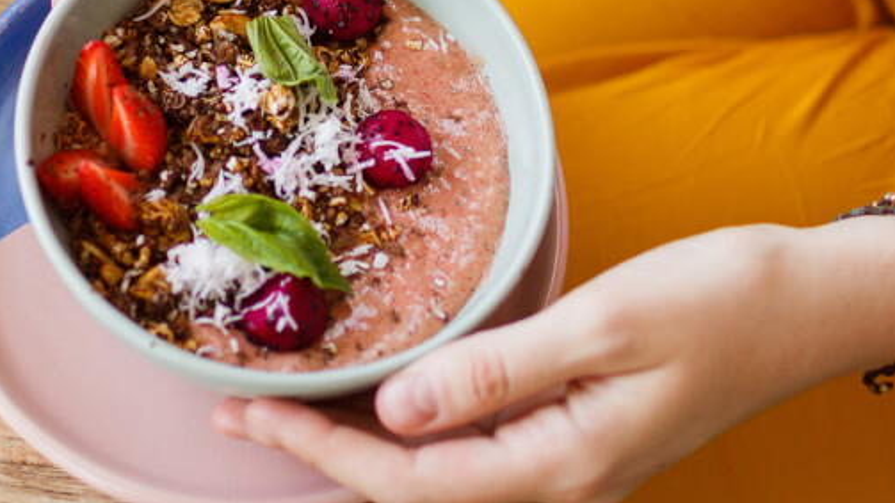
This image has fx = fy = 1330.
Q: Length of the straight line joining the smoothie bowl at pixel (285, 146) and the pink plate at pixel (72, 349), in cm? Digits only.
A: 8.4
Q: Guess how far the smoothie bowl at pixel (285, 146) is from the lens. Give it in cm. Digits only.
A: 37.3
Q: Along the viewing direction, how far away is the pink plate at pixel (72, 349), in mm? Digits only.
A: 380
